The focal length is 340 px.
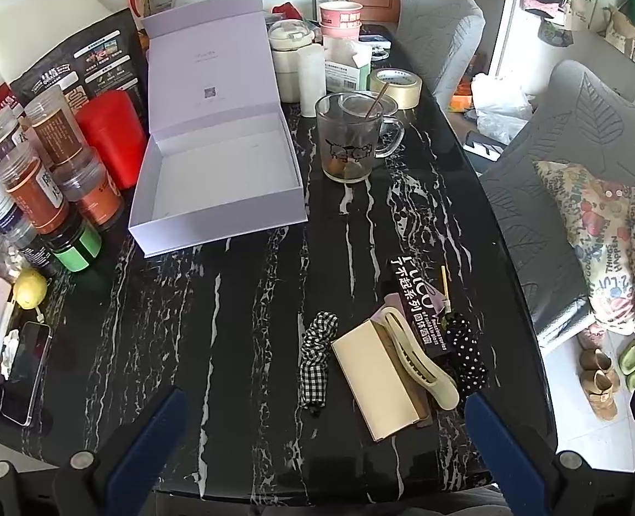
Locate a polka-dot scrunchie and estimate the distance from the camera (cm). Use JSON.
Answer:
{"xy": [468, 355], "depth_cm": 28.1}

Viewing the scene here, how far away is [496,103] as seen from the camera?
5.563 feet

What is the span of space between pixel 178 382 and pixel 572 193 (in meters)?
0.553

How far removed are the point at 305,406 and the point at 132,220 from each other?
12.00 inches

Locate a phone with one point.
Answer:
(25, 372)

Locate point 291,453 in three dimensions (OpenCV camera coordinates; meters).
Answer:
(-0.025, 0.179, 0.273)

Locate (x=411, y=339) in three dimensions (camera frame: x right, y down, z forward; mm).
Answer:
(84, 72, 287)

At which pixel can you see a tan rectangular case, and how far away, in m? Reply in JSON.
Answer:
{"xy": [371, 380], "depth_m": 0.271}

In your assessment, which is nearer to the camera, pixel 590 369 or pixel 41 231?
pixel 41 231

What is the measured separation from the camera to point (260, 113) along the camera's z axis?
0.519 meters

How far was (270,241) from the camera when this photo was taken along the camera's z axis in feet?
1.368

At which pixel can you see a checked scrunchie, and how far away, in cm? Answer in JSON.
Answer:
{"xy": [316, 366], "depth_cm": 29.9}

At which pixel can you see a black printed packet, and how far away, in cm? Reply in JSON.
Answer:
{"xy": [415, 300], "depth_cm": 32.2}

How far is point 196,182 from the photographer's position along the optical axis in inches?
19.11

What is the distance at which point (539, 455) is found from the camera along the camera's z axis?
6.2cm

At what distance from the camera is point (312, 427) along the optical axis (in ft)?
0.942

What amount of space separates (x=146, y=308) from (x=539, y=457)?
404 mm

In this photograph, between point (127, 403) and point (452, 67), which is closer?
point (127, 403)

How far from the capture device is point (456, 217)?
1.418 ft

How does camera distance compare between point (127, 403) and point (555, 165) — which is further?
point (555, 165)

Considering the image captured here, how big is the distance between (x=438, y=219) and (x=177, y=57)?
524mm

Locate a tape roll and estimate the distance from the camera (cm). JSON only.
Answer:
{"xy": [396, 86], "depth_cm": 56.2}

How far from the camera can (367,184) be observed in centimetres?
47.1
